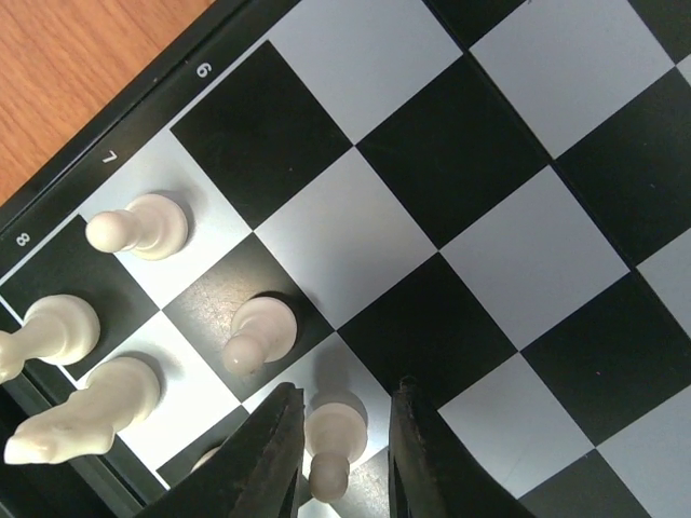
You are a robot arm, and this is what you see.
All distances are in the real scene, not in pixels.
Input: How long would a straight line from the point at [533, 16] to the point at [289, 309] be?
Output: ~8.6 centimeters
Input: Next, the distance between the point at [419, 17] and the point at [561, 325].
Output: ~7.8 centimeters
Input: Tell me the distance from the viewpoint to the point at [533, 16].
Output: ~9.1 centimeters
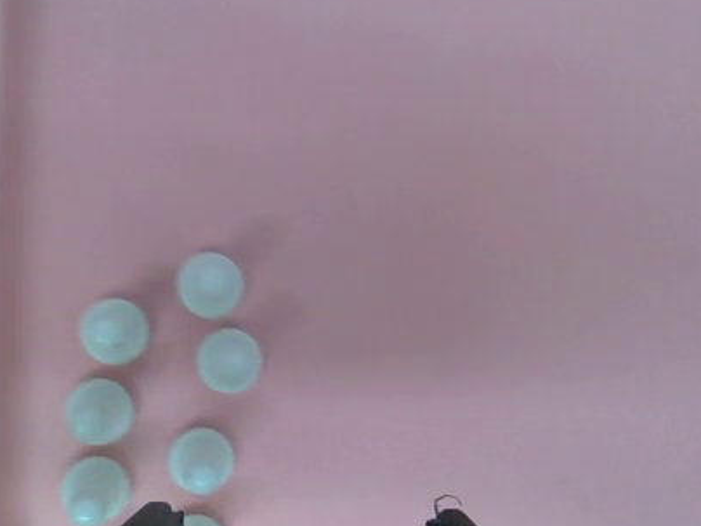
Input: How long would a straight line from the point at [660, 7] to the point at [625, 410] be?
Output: ~11.4 centimeters
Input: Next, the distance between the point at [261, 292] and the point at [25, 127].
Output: ~6.9 centimeters
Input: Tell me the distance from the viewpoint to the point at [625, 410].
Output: ~19.1 centimeters
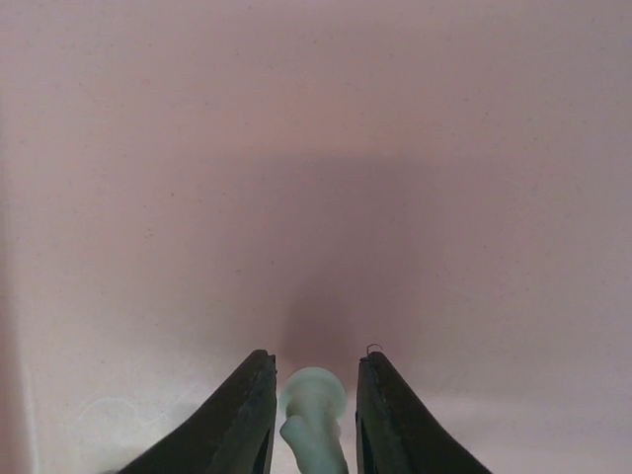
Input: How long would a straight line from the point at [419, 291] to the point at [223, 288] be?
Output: ~5.2 centimeters
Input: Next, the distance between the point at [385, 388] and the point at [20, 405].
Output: ~10.4 centimeters
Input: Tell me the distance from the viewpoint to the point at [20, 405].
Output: ~10.7 centimeters
